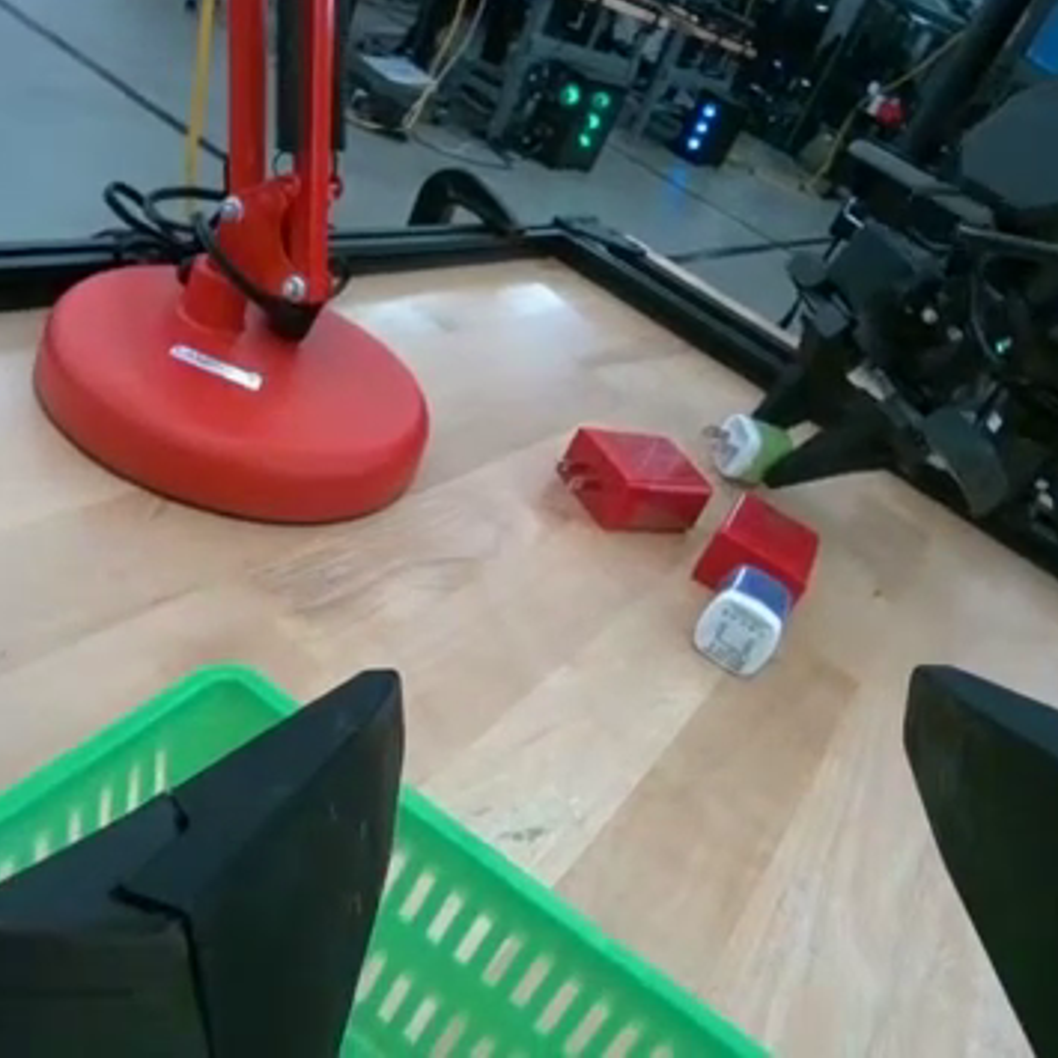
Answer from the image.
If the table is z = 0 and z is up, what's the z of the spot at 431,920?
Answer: 4.3 centimeters
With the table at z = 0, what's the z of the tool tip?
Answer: 13.8 centimeters
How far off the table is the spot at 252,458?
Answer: 2.1 centimeters
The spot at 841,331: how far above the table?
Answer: 9.1 centimeters
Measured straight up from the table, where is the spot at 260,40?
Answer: 12.9 centimeters
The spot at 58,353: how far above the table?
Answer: 2.0 centimeters
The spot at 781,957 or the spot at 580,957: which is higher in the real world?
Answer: the spot at 580,957
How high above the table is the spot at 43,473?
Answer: 0.0 centimeters
